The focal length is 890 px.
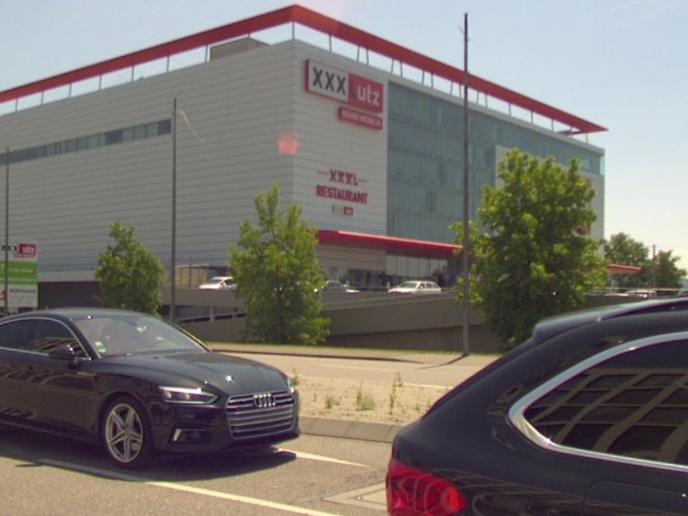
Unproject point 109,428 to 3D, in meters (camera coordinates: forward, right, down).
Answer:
(7.65, -2.08, 1.46)

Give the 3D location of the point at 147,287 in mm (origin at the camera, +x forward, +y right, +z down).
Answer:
(50458, -11388, 1637)

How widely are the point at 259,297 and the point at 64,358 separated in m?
36.6

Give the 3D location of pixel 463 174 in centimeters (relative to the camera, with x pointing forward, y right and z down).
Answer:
(3128, 404, -277)

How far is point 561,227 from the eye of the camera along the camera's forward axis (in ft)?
115

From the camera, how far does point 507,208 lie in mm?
34809

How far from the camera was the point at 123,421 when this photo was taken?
7578mm

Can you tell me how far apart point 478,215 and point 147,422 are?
29438 millimetres

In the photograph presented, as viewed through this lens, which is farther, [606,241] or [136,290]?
[136,290]

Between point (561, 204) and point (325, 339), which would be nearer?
point (561, 204)

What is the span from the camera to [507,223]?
113 feet

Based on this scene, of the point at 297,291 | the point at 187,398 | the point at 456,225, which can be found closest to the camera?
the point at 187,398

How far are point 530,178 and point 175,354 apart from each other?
29055mm

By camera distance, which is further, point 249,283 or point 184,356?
point 249,283

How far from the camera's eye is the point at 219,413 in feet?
24.3

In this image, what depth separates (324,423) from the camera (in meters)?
9.83

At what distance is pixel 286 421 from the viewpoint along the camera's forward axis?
7.87 metres

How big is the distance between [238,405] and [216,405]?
28 centimetres

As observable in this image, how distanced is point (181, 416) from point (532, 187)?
29622 millimetres

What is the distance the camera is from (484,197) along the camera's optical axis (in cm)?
3524

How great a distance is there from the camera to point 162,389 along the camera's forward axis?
292 inches

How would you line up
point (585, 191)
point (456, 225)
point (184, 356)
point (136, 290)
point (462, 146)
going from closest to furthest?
point (184, 356)
point (462, 146)
point (585, 191)
point (456, 225)
point (136, 290)

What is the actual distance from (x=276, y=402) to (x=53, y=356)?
2127mm
